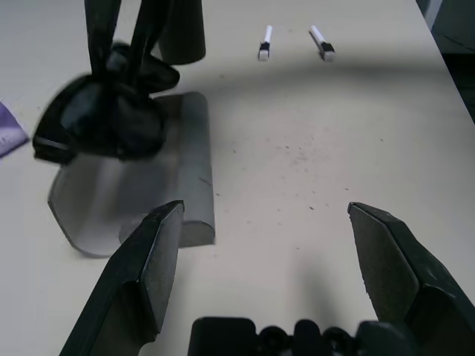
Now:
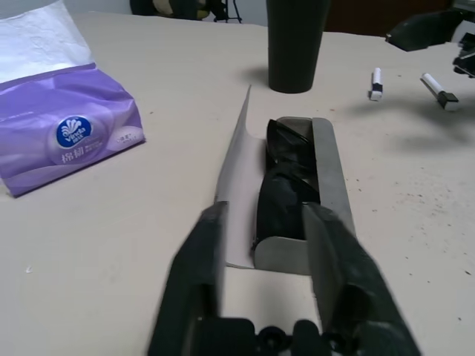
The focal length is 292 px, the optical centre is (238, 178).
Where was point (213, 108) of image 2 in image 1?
hidden
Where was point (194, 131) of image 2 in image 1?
hidden
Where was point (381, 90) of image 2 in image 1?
[268, 49]
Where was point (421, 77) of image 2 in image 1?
[309, 30]
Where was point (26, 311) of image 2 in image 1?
out of view
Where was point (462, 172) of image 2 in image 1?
[327, 119]
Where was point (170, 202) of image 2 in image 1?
hidden
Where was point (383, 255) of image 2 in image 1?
[245, 208]
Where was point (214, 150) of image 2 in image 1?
hidden
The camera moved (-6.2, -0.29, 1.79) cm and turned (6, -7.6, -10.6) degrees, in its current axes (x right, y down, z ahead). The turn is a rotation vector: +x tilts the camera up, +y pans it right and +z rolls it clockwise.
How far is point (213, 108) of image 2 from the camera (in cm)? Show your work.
In image 1: hidden, so can't triangulate
Depth ~ 34.3 cm
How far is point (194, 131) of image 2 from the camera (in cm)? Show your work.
In image 1: hidden, so can't triangulate
Depth ~ 29.9 cm
